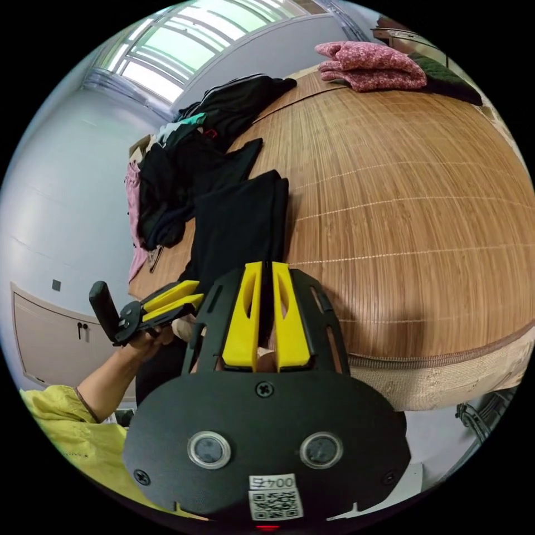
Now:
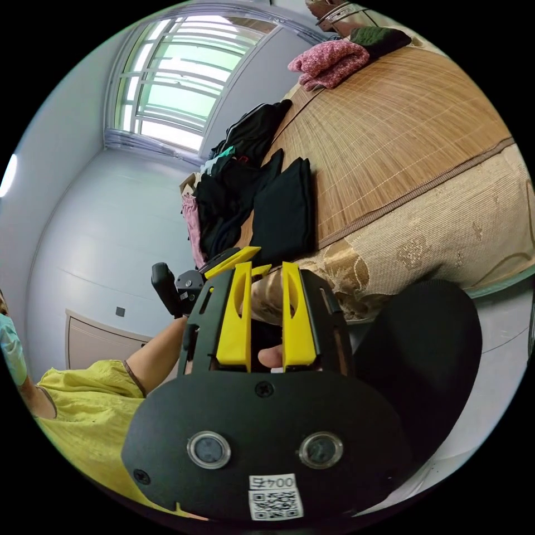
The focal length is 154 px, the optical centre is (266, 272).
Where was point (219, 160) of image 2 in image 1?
[181, 127]
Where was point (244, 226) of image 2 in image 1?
[189, 225]
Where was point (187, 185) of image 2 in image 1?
[138, 150]
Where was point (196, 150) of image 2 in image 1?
[171, 102]
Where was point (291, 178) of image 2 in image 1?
[260, 208]
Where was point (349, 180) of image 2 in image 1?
[345, 273]
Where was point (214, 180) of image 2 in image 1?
[166, 154]
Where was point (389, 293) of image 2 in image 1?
hidden
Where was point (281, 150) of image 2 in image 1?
[260, 140]
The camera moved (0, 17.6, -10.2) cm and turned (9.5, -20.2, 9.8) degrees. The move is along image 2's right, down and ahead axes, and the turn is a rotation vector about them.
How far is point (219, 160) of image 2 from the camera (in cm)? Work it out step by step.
Same point in image 1: (181, 127)
Lens distortion: too large to triangulate
Depth: about 75.7 cm
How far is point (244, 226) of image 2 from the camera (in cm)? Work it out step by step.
Same point in image 1: (189, 225)
Lens distortion: too large to triangulate
Depth: about 71.6 cm
